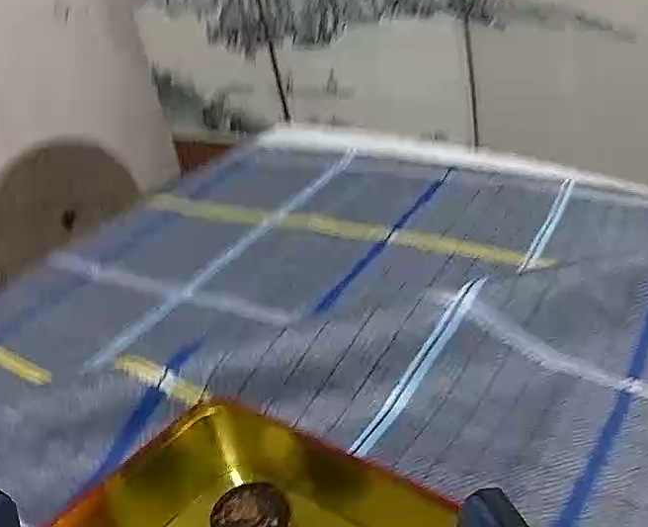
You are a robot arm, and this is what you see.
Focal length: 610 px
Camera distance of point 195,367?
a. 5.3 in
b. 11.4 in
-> b.
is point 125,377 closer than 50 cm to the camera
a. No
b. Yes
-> b.
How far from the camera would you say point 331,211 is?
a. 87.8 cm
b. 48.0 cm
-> b.
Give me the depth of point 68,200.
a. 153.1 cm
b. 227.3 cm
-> a.
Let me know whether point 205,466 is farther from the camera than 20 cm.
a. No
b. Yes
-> b.
